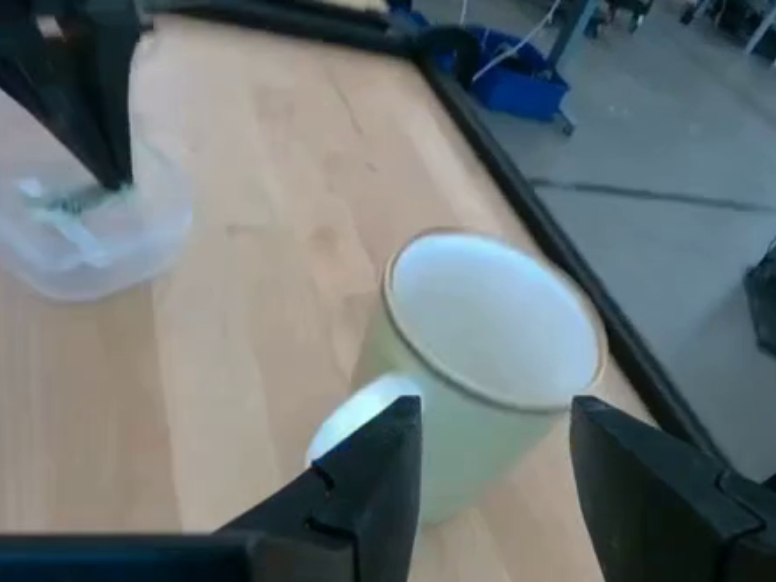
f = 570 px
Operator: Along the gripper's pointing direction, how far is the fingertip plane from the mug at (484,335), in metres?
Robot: I'd say 0.103 m.
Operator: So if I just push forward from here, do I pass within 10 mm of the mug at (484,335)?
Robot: No.
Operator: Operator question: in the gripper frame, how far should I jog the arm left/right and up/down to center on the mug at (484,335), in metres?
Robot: It's 0.006 m right and 0.025 m down.
